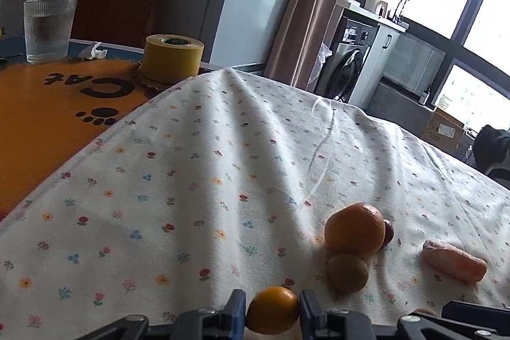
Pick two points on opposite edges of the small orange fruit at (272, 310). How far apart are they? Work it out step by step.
Actual span ≈ 2.2 cm
Edge pixels: (272, 286), (272, 334)
Span in the image = 334 - 286 = 48 px
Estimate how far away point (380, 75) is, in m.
2.476
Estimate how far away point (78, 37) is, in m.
0.735
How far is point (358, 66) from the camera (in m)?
1.851
